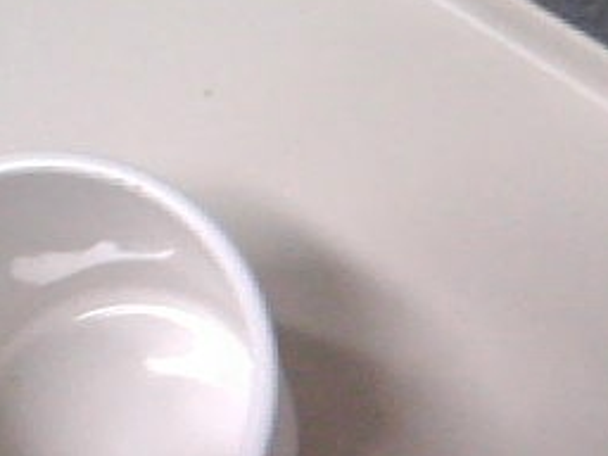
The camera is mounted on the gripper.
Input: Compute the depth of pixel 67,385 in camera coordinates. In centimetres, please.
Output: Close to 30.6 cm.
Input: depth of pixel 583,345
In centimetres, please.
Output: 29.9 cm or so.
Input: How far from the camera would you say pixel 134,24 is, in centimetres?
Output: 34.0 cm from the camera.
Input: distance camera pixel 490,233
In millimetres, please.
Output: 310 mm, roughly.
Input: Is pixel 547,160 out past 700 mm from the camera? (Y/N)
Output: N
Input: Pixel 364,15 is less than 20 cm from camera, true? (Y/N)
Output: N
